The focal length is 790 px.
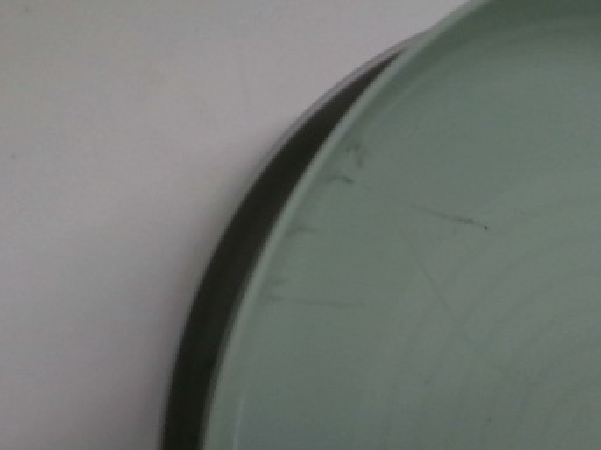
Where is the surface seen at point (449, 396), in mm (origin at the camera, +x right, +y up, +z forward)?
(27, -31, 145)

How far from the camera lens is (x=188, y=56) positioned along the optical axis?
15.0cm

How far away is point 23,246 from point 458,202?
0.080 m

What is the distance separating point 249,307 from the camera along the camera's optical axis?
0.130m

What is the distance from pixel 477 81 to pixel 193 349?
2.82 inches

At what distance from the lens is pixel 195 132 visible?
0.150 metres

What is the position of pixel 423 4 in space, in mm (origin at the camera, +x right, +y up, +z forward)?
(24, 44, 161)

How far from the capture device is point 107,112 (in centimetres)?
14.7

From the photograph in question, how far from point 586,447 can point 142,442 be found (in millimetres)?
85

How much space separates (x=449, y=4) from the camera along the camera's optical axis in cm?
16.2

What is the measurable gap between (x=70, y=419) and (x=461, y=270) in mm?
76

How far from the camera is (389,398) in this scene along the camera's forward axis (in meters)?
0.140

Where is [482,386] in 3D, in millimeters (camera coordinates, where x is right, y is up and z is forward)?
(33, -29, 148)

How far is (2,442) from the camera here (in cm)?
14.0

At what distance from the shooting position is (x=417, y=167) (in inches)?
5.60

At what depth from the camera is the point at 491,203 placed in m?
0.148

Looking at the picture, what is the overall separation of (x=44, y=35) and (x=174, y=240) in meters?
0.045
